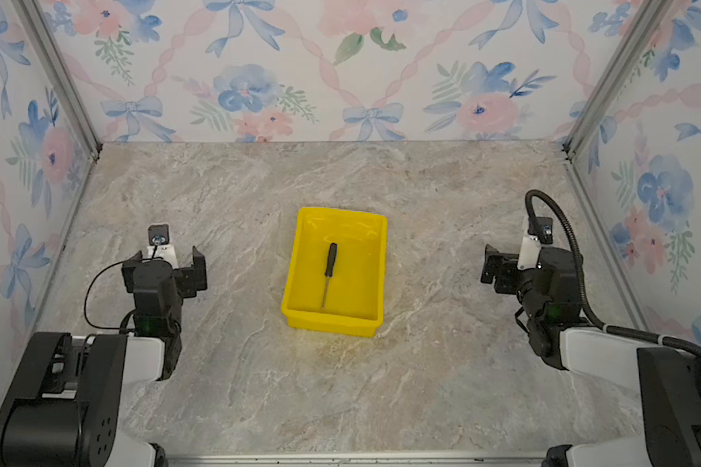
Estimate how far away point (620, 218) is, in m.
1.085
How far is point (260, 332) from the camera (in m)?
0.930
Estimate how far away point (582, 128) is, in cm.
118.3
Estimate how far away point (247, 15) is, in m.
1.006
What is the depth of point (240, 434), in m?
0.821
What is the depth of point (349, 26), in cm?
102.0
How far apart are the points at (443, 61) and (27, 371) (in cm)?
94.5
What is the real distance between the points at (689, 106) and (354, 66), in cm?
62.2
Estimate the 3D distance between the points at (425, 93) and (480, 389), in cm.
63.6
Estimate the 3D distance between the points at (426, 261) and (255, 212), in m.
0.377
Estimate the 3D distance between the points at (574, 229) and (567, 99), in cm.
30.2
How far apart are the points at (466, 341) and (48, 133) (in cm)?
94.4
